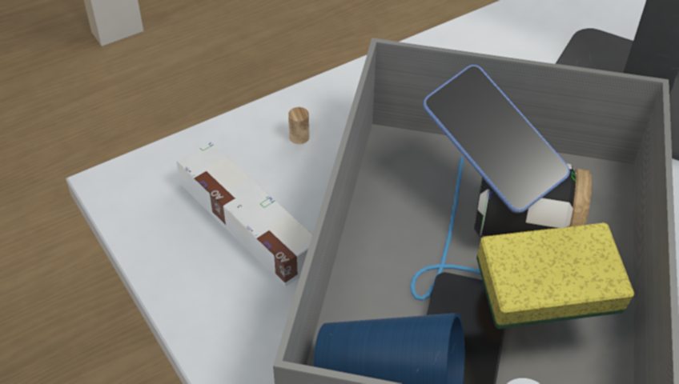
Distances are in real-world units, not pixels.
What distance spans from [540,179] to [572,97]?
5.33 inches

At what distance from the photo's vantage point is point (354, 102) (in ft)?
2.875

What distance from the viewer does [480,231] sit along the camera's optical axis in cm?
87.9

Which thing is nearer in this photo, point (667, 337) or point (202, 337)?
point (667, 337)

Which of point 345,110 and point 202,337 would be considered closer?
point 202,337

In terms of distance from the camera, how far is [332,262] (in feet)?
2.888

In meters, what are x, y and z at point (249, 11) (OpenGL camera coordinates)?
(-0.247, 0.495, -2.488)

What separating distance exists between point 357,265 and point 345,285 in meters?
0.027

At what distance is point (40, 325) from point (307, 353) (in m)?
1.150

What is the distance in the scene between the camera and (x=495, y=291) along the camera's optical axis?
75.1 centimetres

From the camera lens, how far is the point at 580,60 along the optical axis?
1.092 meters

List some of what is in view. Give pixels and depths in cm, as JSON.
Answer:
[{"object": "phone", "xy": [496, 138], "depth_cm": 86.0}, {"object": "sponge", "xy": [553, 275], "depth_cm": 75.8}]

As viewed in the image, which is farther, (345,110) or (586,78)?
(345,110)

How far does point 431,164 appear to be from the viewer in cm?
98.4

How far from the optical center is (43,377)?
1.725 m

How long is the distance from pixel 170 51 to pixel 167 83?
0.414ft

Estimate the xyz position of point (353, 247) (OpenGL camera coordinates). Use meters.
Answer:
(0.014, -0.056, -0.906)

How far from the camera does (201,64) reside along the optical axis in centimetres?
233.8
